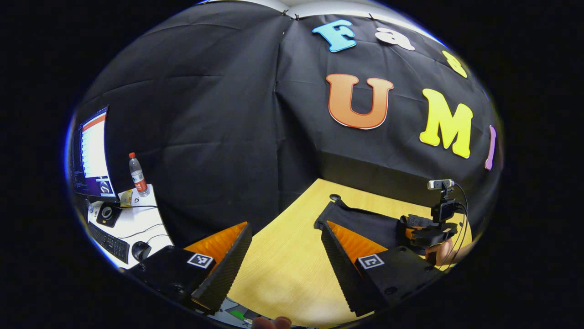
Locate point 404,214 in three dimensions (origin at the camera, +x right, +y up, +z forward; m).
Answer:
(0.526, -0.246, 0.499)

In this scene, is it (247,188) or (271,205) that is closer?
(247,188)

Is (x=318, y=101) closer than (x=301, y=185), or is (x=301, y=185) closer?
(x=318, y=101)

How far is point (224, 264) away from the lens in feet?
0.223

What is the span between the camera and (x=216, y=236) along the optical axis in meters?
0.104

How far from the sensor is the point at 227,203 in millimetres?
675

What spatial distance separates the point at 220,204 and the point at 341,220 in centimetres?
56.2

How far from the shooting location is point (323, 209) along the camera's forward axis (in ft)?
1.750

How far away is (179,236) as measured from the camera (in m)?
0.528

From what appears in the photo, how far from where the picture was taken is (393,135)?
0.512 m

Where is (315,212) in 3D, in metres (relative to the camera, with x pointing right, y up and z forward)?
(0.087, -0.190, 0.520)

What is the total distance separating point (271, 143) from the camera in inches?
29.72

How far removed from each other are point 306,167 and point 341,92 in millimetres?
501

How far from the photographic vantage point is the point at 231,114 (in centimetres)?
56.1

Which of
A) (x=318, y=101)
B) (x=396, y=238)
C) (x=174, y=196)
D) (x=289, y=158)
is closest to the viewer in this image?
(x=396, y=238)

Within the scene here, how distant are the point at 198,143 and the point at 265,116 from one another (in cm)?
35.7

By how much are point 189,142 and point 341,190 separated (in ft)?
2.442
